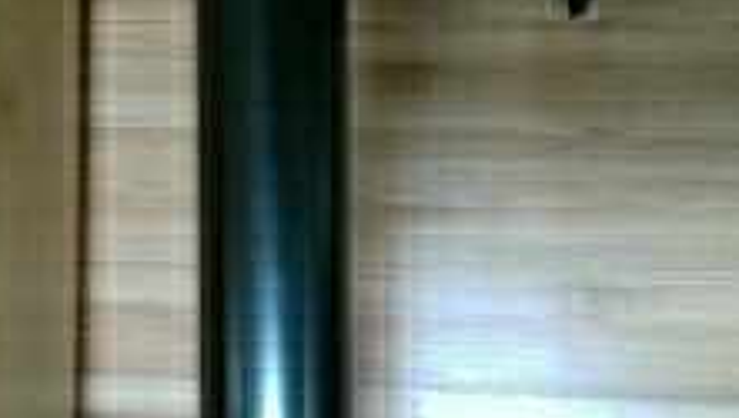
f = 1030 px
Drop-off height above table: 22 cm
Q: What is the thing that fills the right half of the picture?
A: A wood-grain surface
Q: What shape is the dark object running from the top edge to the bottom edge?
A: It is a long, straight bar that looks rounded like a tube.
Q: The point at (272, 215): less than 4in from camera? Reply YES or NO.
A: NO.
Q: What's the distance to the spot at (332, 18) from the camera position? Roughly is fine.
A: 6in.
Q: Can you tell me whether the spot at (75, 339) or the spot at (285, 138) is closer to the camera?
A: The spot at (285, 138).
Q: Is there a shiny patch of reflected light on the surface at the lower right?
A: Yes, there is.
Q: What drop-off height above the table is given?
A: 22 cm
